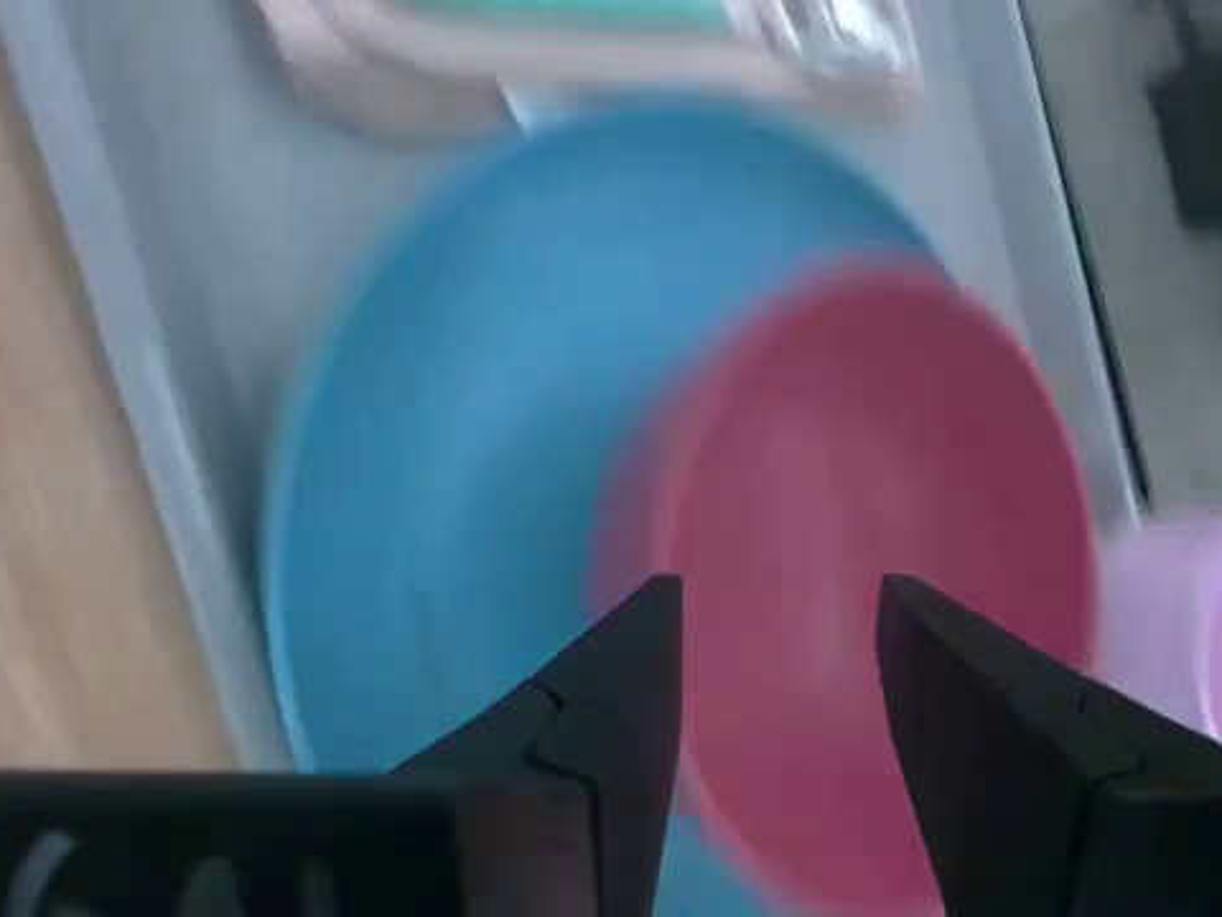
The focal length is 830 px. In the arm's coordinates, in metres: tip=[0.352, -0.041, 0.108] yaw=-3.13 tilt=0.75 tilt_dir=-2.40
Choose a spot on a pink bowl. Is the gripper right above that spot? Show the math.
Pink bowl: at (877, 510)
Spot straight below the gripper: (475, 580)
Error right in the image ≈ 0.107 m
Error up in the image ≈ 0.020 m
Image right, in the arm's axes = (cos(yaw), sin(yaw)) = (cos(-3.13), sin(-3.13)) = (-1.000, -0.012)
Image up, in the arm's axes = (-sin(yaw), cos(yaw)) = (0.012, -1.000)
Move = error right * image right + error up * image up = 0.107 * (-1.000, -0.012) + 0.020 * (0.012, -1.000) = (-0.107, -0.021) m
Target = tip + move = (0.352, -0.041) + (-0.107, -0.021) = (0.245, -0.062) m
Length of the move = sqrt((-0.107)^2 + (-0.021)^2) = 0.109 m
Lined up (within 0.02 m)? 0.109 >= 0.02, so no
